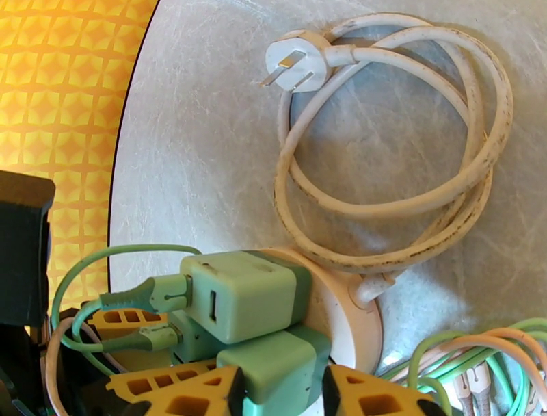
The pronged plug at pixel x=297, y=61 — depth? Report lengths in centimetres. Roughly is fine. ~13 centimetres
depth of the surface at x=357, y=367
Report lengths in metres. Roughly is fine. ~0.12 metres
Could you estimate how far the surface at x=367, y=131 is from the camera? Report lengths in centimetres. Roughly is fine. ~13 centimetres
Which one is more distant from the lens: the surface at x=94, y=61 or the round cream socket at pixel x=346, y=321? the surface at x=94, y=61
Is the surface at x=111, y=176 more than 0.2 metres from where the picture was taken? yep
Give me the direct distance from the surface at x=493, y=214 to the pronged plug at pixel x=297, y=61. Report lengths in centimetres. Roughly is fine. ~12 centimetres
